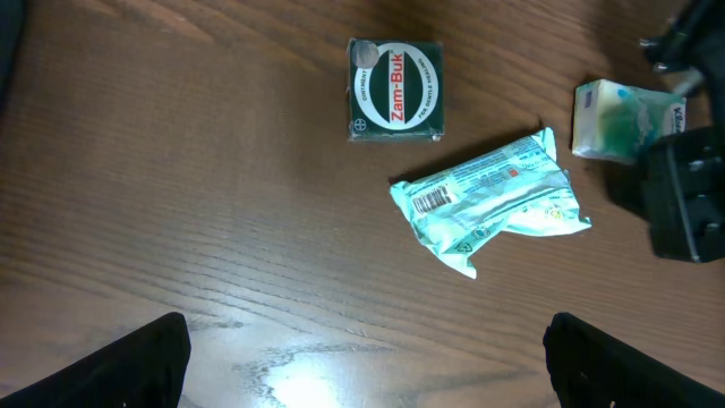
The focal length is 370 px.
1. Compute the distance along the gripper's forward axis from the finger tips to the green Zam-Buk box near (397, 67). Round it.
About 18 cm along the axis.
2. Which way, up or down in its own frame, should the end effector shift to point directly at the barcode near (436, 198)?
In gripper coordinates, pointing straight at the barcode near (436, 198) requires the gripper to move down.
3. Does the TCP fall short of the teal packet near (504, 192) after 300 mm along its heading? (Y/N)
N
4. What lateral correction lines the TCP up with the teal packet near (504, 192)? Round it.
Best guess: 9 cm right.
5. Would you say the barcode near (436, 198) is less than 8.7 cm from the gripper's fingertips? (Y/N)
N
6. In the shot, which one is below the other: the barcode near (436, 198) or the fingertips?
The fingertips appear below the barcode near (436, 198) in the shot.
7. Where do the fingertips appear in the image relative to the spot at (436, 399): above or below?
The fingertips appear above the spot at (436, 399) in the image.
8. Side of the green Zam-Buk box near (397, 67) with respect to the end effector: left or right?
Pretty sure it's right.
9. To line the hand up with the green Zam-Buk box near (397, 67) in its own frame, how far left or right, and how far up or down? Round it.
It's 2 cm right and 5 cm up in the gripper's frame.
